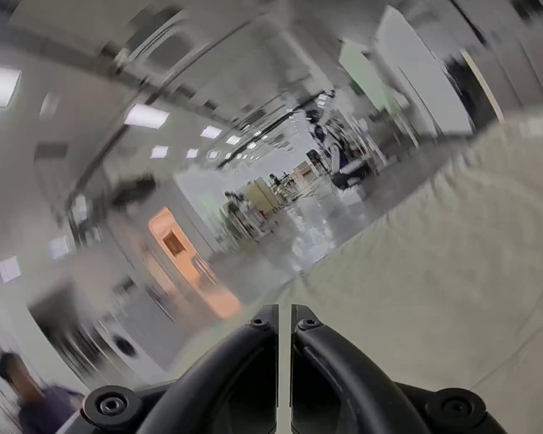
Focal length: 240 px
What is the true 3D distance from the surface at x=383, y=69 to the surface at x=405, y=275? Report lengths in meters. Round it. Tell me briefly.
The 3D distance between the surface at x=383, y=69 and the surface at x=405, y=275 comes to 3.70 m.
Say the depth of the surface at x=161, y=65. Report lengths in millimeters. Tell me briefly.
In this image, the depth of the surface at x=161, y=65 is roughly 2881 mm.
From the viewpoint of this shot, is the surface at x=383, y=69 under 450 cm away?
yes
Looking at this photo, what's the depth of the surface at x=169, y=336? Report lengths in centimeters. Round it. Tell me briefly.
From the viewpoint of this photo, the surface at x=169, y=336 is 230 cm away.
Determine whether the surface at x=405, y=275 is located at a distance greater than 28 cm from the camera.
yes
